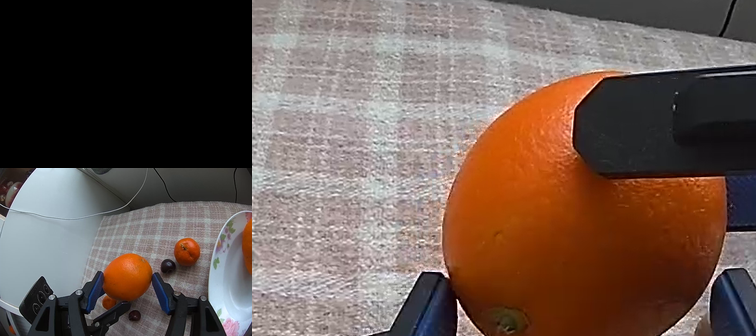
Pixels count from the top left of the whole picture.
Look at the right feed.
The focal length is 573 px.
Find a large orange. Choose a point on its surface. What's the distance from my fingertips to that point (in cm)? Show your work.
Where the fingertips would meet: at (583, 284), depth ≈ 13.1 cm
Large orange: at (568, 223), depth ≈ 10.2 cm
Forward = object depth - fingertip depth = 10.2 - 13.1 = -2.9 cm
Right of the fingertips ≈ -0.3 cm
Down from the fingertips ≈ -1.9 cm
Distance = sqrt(forward^2 + right^2 + down^2) = sqrt((-2.9)^2 + (-0.3)^2 + (-1.9)^2) = 3.5 cm
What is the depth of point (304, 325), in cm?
14.8
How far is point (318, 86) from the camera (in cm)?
21.3
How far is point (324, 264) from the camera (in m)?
0.165
